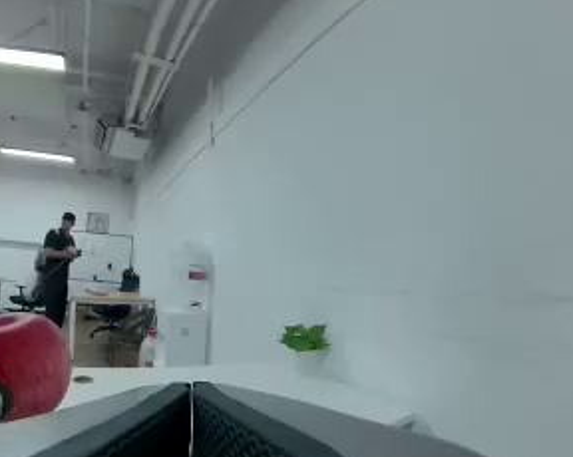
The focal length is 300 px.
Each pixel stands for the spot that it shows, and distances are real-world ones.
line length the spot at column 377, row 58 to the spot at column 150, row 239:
3.30 m
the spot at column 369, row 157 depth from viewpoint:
1.03 m
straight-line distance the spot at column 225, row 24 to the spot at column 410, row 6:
1.85 m
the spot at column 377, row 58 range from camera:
1.02 m
